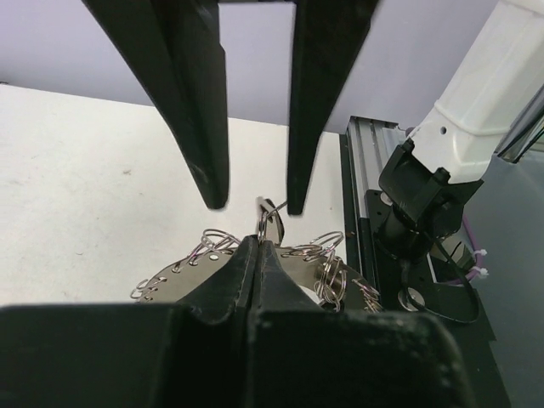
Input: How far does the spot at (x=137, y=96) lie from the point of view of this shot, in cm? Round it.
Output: The spot at (x=137, y=96) sits about 65 cm away.
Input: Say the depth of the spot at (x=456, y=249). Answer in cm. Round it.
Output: Approximately 45 cm.
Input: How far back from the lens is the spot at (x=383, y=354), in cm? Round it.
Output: 3 cm or so.
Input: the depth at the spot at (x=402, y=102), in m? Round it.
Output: About 0.61 m.
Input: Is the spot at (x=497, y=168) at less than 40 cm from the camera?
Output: no
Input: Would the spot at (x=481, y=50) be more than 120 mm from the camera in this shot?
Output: yes
